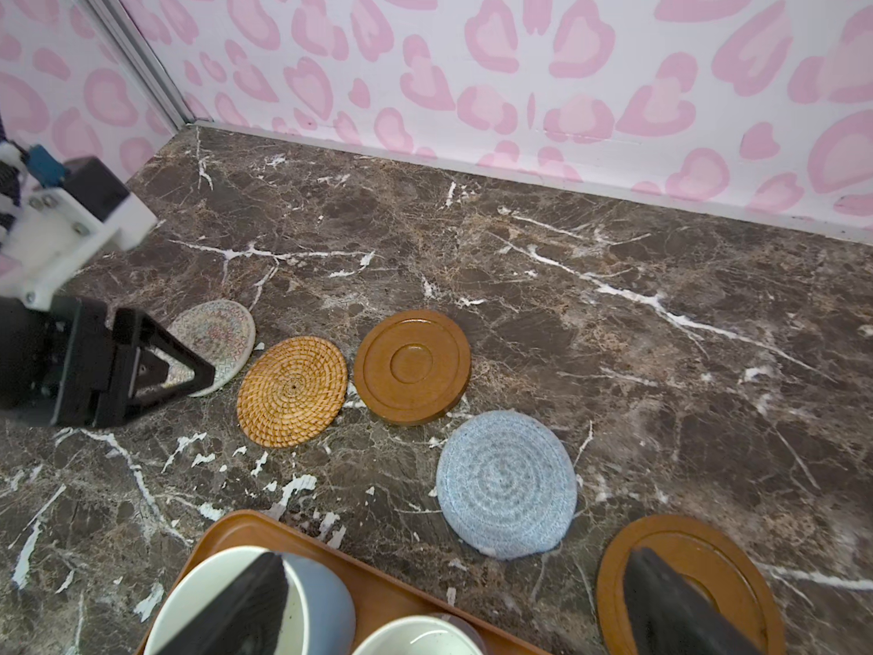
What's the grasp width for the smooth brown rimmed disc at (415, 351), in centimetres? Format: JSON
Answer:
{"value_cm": 10.6}
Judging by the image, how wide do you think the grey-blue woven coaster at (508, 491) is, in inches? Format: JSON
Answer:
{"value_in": 4.2}
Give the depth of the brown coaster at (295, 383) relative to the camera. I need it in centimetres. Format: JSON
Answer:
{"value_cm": 36.9}
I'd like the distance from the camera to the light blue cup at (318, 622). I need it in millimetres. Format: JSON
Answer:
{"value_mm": 194}
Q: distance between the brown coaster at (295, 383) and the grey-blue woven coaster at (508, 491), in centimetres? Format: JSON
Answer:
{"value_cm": 21.6}
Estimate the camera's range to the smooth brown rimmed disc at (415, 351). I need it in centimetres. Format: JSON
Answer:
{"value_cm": 36.7}
